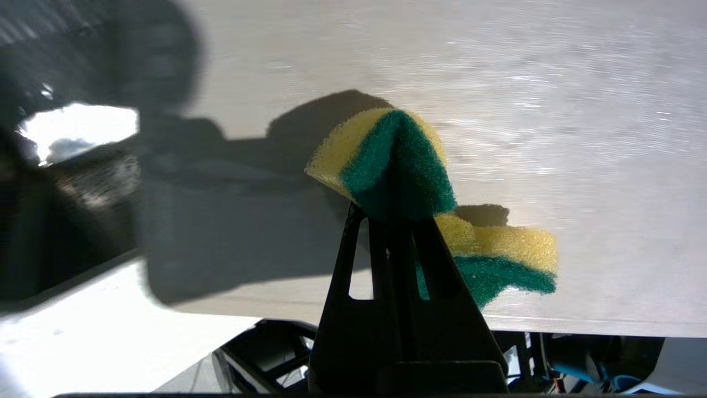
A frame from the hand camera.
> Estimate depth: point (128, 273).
8.6 in
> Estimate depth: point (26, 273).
8.4 in
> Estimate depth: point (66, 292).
8.1 in
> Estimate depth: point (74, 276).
8.6 in
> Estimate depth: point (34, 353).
8.0 in
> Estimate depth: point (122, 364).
9.2 in
